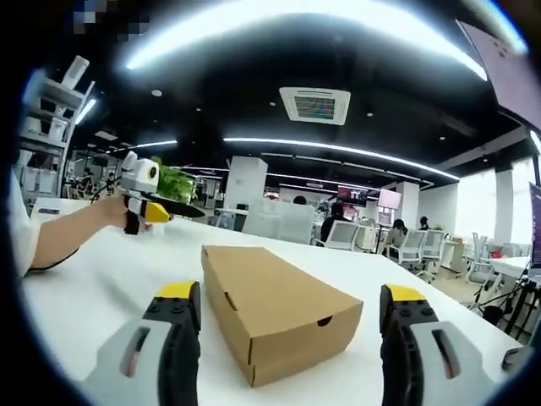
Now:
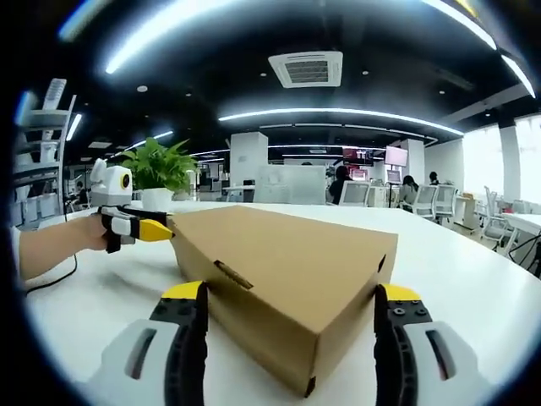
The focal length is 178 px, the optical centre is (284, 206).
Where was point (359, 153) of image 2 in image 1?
[353, 193]
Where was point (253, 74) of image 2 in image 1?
[262, 102]
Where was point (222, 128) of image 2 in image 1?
[225, 148]
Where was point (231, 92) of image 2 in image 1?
[239, 115]
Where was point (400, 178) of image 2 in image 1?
[390, 221]
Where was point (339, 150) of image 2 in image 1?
[335, 186]
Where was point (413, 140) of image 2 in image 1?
[409, 183]
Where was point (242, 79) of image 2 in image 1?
[251, 104]
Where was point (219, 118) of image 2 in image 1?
[224, 138]
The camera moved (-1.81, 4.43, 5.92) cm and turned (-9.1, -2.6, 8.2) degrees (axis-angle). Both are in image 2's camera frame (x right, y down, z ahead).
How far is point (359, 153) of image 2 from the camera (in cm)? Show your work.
In image 1: (353, 193)
Lens distortion: too large to triangulate
Estimated depth ≈ 310.2 cm
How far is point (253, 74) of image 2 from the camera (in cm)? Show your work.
In image 1: (262, 102)
Lens distortion: too large to triangulate
Estimated depth ≈ 221.3 cm
